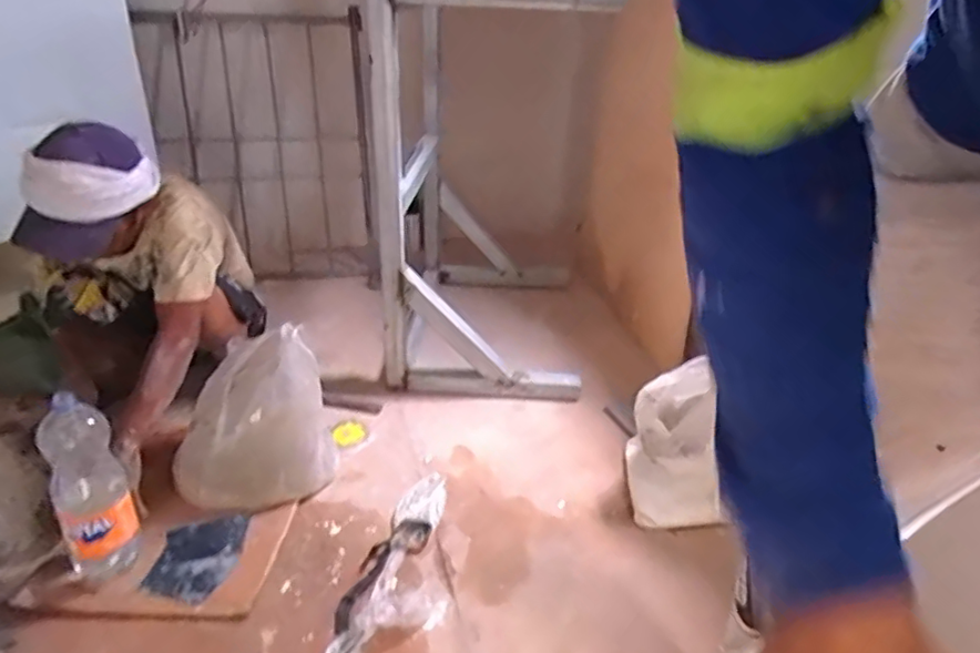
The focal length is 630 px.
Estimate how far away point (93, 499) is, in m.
0.970
